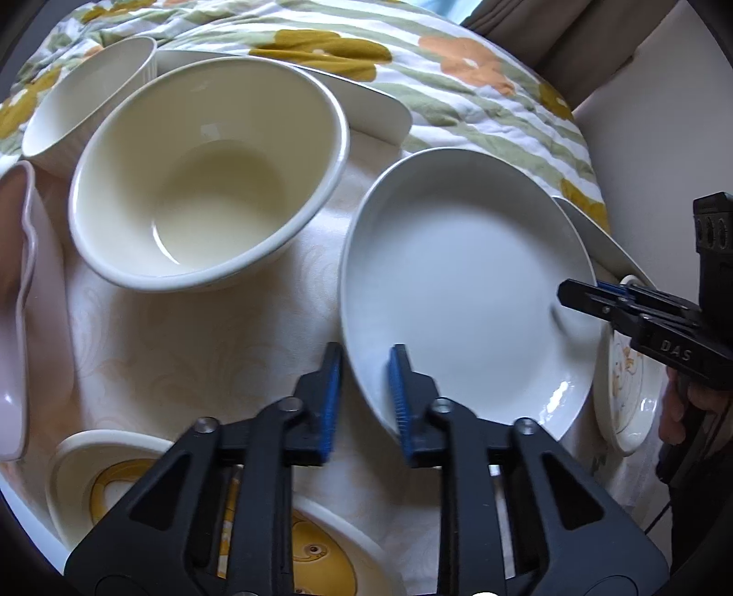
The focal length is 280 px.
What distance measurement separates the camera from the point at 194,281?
6.8 centimetres

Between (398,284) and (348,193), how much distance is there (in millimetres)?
58

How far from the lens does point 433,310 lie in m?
0.140

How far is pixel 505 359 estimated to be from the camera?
5.69 inches

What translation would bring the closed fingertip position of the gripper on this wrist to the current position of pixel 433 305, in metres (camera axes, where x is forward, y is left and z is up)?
(0.010, -0.034, 0.023)

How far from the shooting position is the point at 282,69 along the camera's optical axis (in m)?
0.097

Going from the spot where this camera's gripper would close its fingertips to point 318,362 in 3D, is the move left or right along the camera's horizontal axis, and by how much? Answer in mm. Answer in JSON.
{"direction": "left", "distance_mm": 22}

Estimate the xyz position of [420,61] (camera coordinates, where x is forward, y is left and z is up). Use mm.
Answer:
(501, -123, 507)

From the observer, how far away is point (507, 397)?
0.136m

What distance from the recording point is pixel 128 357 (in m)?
0.100

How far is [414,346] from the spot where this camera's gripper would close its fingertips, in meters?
0.023

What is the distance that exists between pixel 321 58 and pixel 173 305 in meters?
0.547

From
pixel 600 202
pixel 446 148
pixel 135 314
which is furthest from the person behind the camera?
pixel 600 202

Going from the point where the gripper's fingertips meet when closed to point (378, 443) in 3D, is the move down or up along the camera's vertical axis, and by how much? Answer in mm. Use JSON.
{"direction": "down", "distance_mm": 44}

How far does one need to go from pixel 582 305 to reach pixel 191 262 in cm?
22.1

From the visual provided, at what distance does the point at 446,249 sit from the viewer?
0.152m

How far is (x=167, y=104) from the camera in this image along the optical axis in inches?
3.57

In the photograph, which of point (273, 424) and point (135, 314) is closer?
point (273, 424)

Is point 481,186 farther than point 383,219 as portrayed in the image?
Yes

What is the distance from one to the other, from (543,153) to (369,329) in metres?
0.671

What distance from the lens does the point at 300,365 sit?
0.124m

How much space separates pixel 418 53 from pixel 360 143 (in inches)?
23.47

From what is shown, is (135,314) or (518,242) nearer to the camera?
(135,314)

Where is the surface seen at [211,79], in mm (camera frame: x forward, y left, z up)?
(95, 75, 97)

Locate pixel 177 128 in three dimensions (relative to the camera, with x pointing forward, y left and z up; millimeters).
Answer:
(103, 95, 76)

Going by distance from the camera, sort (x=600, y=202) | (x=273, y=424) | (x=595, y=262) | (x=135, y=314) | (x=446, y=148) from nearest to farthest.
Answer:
(x=273, y=424) → (x=135, y=314) → (x=446, y=148) → (x=595, y=262) → (x=600, y=202)

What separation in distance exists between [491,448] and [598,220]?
72.6 cm
